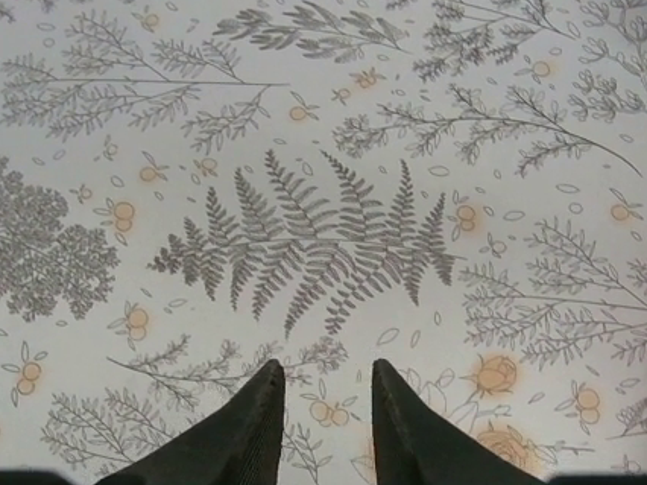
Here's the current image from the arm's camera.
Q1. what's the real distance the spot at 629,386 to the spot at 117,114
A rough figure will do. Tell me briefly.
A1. Close to 30 cm.

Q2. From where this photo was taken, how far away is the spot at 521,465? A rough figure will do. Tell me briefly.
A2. Estimated at 27 cm.

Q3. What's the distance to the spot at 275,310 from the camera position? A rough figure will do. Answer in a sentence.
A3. Its depth is about 30 cm.

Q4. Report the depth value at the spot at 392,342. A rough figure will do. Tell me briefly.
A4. Roughly 29 cm.

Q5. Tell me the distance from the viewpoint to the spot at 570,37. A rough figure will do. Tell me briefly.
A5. Somewhere near 34 cm.

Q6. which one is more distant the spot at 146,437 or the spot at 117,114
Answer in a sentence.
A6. It would be the spot at 117,114.

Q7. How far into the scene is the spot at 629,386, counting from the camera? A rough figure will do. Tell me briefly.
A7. 28 cm or so.

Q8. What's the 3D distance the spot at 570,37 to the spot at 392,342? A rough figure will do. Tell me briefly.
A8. Close to 20 cm.

